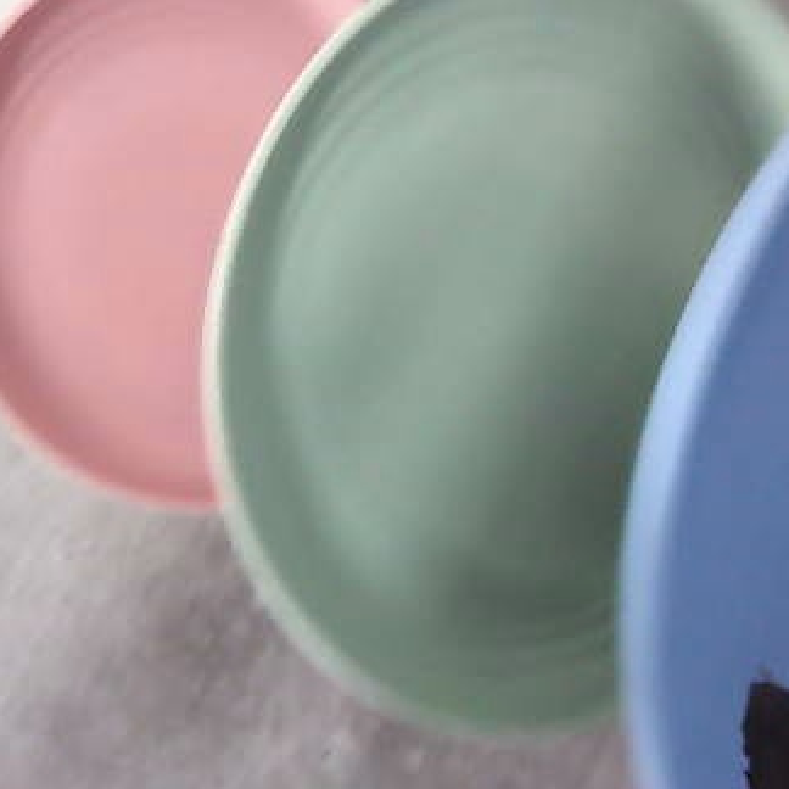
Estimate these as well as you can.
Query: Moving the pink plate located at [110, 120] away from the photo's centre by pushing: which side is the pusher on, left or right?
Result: Right
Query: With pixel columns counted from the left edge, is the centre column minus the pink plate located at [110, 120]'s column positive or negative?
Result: Positive
